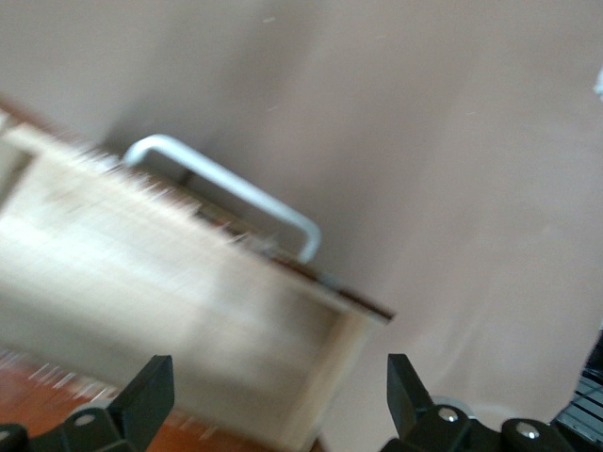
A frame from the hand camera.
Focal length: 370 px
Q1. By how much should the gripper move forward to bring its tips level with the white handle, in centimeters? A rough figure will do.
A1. Moving straight along its axis, the tool tip reaches the level of the white handle after 27 centimeters.

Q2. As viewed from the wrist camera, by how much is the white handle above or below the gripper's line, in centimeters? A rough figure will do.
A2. According to the wrist camera, the white handle sits relative to the claw's center line at 13 centimeters up.

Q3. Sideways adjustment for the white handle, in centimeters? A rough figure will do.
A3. The left-right offset of the white handle with respect to the end effector is 14 centimeters to the left.

